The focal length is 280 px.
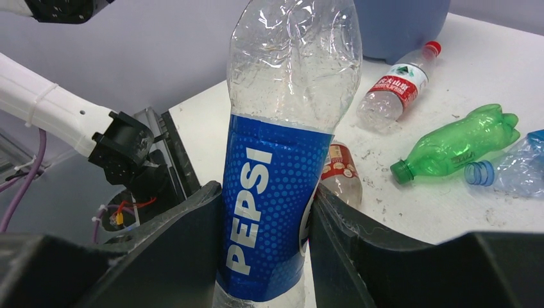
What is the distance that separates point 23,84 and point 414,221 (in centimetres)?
52.6

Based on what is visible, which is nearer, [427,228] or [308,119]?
[308,119]

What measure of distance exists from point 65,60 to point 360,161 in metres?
0.619

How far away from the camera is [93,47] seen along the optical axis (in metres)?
0.581

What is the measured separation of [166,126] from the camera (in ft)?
2.131

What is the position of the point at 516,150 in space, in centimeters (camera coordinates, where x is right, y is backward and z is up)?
(30.8, -34.4, 0.4)

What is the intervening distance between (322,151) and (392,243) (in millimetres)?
54

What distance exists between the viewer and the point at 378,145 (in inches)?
17.72

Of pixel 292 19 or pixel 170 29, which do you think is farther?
pixel 170 29

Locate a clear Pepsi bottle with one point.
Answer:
[276,193]

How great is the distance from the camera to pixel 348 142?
47.2cm

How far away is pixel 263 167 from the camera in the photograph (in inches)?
4.37

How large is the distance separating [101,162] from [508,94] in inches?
25.61

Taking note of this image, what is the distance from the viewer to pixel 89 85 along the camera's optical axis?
61.9 centimetres

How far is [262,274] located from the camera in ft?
0.379

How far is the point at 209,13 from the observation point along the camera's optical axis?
25.51 inches

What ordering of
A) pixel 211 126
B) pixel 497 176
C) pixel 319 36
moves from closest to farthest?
1. pixel 319 36
2. pixel 497 176
3. pixel 211 126

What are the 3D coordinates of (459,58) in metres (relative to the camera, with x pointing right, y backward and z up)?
(0.374, -0.545, 0.189)

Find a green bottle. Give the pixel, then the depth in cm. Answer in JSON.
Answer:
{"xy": [459, 142], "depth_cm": 35.3}
